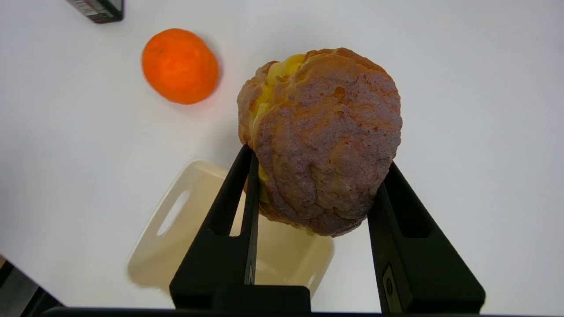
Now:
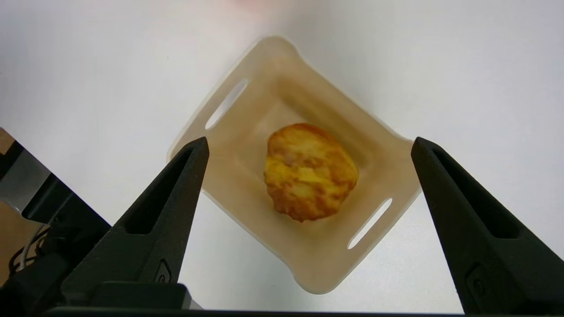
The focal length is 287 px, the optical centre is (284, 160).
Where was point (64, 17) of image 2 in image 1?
[50, 146]
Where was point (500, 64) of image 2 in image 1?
[412, 129]
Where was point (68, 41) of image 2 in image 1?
[53, 166]
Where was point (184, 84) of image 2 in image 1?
[152, 187]
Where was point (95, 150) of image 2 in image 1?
[78, 257]
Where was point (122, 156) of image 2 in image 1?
[103, 259]
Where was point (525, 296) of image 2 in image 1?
on the gripper
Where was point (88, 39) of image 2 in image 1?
[70, 161]
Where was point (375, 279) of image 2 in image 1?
out of view
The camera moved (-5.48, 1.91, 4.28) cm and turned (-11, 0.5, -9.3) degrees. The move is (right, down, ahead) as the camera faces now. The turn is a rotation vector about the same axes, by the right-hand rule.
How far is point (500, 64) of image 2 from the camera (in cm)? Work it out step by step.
In image 1: (412, 129)
Lens distortion: small
Without the rotation = (412, 129) rotated by (11, -0.5, 9.3) degrees = (421, 94)
Parallax in x = 421 − 500 = -79 px
Pixels from centre = 421 − 284 = 137 px
Depth = (focal length × move right − pixels from centre × move ahead) ÷ parallax = (287 × (-5.48) − 137 × 4.28) ÷ (-79) = (-1572.76 − 586.36) ÷ (-79) = -2159.12 ÷ (-79) = 27.3 cm
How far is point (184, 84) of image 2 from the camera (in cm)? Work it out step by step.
In image 1: (152, 187)
Lens distortion: small
Without the rotation = (152, 187) rotated by (11, -0.5, 9.3) degrees = (150, 110)
Parallax in x = 150 − 184 = -34 px
Pixels from centre = 150 − 284 = -134 px
Depth = (focal length × move right − pixels from centre × move ahead) ÷ parallax = (287 × (-5.48) − (-134) × 4.28) ÷ (-34) = (-1572.76 − (-573.52)) ÷ (-34) = -999.24 ÷ (-34) = 29.4 cm
